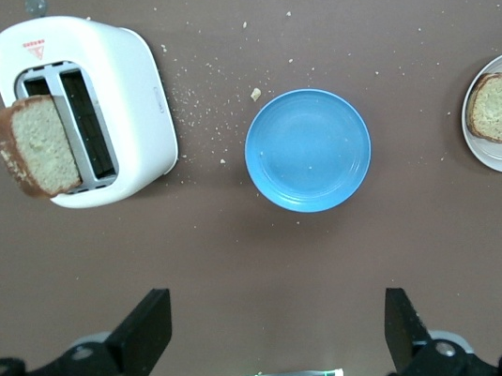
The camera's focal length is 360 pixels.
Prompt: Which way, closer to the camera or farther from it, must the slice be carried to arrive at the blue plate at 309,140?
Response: farther

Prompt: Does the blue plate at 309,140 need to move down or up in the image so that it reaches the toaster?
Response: up

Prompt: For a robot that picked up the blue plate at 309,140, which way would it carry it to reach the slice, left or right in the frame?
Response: left

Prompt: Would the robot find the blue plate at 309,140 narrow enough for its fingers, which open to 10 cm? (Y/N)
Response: N.

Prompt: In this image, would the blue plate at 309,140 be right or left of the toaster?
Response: right

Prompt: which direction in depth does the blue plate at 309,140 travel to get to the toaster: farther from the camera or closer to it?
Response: closer

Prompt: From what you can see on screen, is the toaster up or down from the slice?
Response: up

